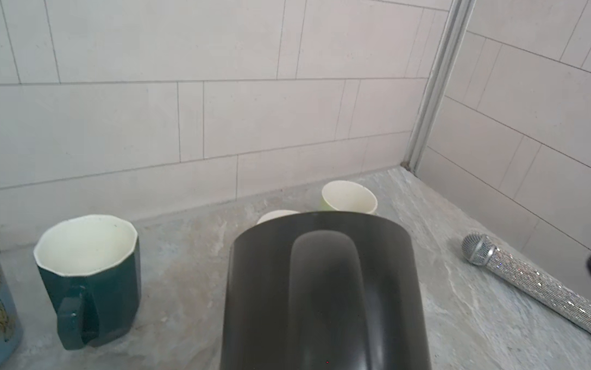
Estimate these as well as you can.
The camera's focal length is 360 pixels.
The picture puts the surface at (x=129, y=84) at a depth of 51 cm.
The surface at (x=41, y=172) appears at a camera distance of 51 cm.
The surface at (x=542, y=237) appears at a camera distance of 67 cm.
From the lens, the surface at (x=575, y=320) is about 50 cm away.
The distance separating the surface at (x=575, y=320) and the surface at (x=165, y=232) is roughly 63 cm.
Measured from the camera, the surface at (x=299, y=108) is 67 cm away.
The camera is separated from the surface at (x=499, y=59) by 70 cm.
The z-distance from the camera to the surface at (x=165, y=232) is 57 cm.
